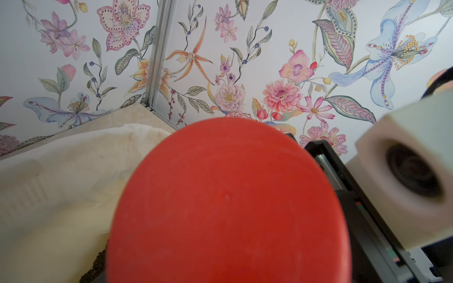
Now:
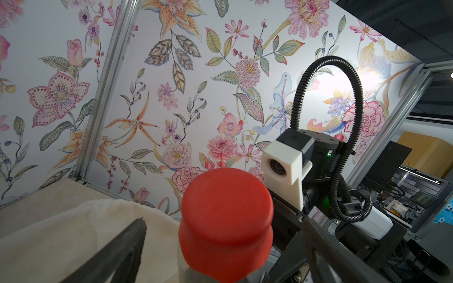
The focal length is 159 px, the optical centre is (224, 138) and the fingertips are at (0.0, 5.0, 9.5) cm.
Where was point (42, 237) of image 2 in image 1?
[90, 146]
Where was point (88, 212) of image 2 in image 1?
[130, 133]
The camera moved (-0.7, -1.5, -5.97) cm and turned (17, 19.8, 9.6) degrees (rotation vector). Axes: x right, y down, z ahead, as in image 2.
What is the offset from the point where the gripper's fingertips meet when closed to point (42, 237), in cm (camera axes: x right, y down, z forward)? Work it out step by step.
In image 1: (90, 146)
Lens distortion: small
Corrected for the turn = (90, 146) rotated by (-17, -19.8, -9.6) degrees = (-69, 262)
Disparity in x = -69 − 42 = -111 px
Pixels from centre = -69 − 224 = -293 px
Depth = (focal length × move right − pixels from centre × move ahead) ÷ disparity = (159 × (-0.7) − (-293) × (-5.97)) ÷ (-111) = (-111.3 − 1749.21) ÷ (-111) = -1860.51 ÷ (-111) = 16.8 cm
Right of the camera ≈ -19.3 cm
Down from the camera ≈ 9.9 cm
From the fingertips = (right, down, depth) − fingertips = (-19.3, 9.9, 16.8) − (0.0, 5.0, 9.5) = (-19.3, 4.9, 7.3) cm
Between the fingers? no
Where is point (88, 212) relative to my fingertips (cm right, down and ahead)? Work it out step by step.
In image 1: (130, 133)
Lens distortion: small
Corrected for the turn = (130, 133) rotated by (-17, -19.8, -9.6) degrees = (27, 218)
Disparity in x = 27 − 88 = -61 px
Pixels from centre = 27 − 224 = -197 px
Depth = (focal length × move right − pixels from centre × move ahead) ÷ disparity = (159 × (-0.7) − (-197) × (-5.97)) ÷ (-61) = (-111.3 − 1176.09) ÷ (-61) = -1287.39 ÷ (-61) = 21.1 cm
Right of the camera ≈ -18.0 cm
Down from the camera ≈ 9.2 cm
From the fingertips = (right, down, depth) − fingertips = (-18.0, 9.2, 21.1) − (0.0, 5.0, 9.5) = (-18.0, 4.2, 11.6) cm
Between the fingers? no
